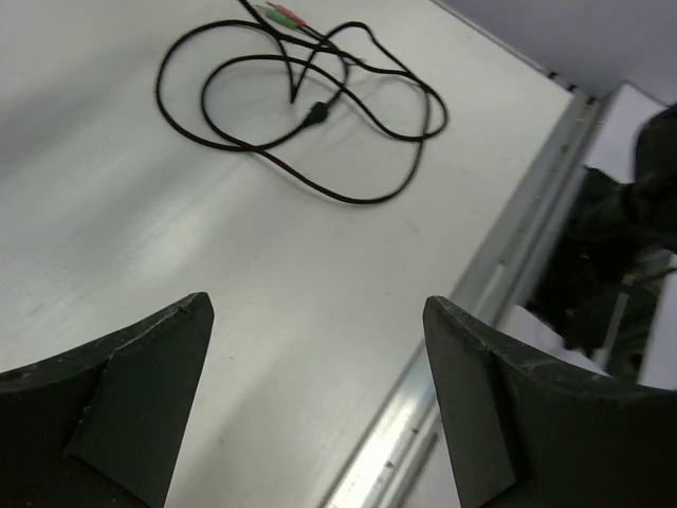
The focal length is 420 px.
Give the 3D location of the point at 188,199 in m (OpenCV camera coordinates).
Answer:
(-0.108, -0.045, 0.317)

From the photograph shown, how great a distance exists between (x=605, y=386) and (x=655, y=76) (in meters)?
0.620

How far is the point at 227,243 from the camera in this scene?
1.013ft

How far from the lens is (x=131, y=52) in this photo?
14.67 inches

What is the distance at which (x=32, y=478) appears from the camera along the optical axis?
66 millimetres

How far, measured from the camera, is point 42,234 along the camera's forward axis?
10.96 inches

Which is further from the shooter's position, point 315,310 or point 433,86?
point 433,86

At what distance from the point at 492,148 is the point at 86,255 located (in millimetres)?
384

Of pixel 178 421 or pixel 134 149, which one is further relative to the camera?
pixel 134 149

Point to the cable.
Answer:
(307,127)

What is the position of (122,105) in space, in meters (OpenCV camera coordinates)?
(-0.174, -0.127, 0.343)

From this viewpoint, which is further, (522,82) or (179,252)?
(522,82)

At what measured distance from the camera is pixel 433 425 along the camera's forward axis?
28.3cm

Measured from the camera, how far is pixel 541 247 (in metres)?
0.378

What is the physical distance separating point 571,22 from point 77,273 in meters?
0.610

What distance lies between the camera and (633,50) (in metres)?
0.503

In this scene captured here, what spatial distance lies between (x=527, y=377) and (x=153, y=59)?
412 millimetres

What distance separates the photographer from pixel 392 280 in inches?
12.91
